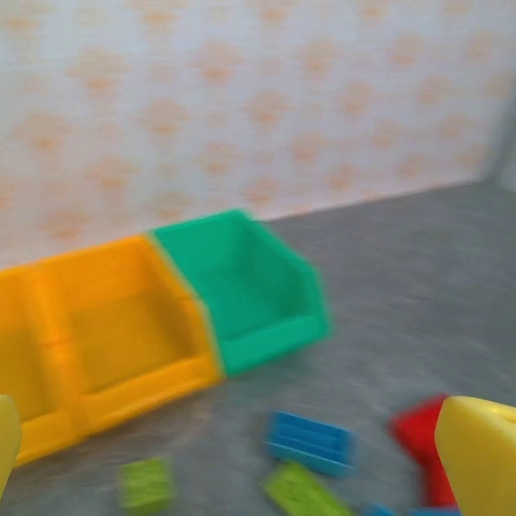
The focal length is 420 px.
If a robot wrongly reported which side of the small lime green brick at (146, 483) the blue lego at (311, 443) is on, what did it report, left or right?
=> Left
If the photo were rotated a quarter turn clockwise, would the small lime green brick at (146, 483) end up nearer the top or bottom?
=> Top
